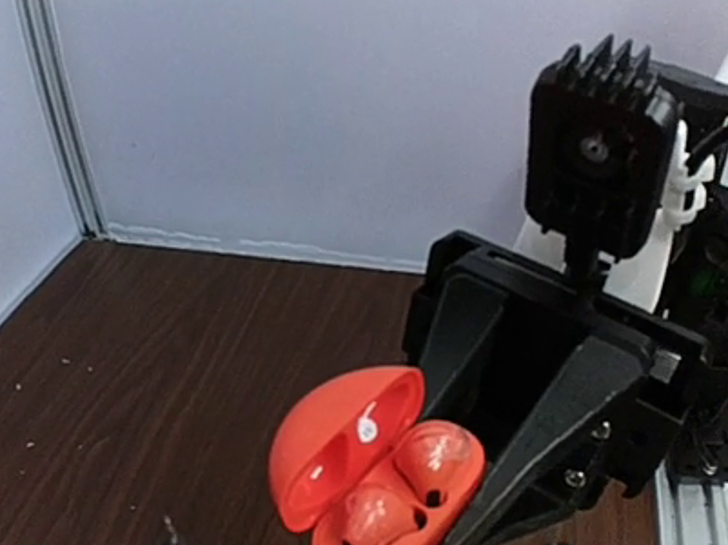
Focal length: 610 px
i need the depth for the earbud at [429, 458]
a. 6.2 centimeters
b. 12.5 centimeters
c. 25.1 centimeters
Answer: b. 12.5 centimeters
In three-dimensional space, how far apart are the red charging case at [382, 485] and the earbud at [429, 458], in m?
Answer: 0.012 meters.
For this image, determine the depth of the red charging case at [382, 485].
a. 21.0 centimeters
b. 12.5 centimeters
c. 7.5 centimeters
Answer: b. 12.5 centimeters
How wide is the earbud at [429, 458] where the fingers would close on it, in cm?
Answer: 1.3 centimeters.
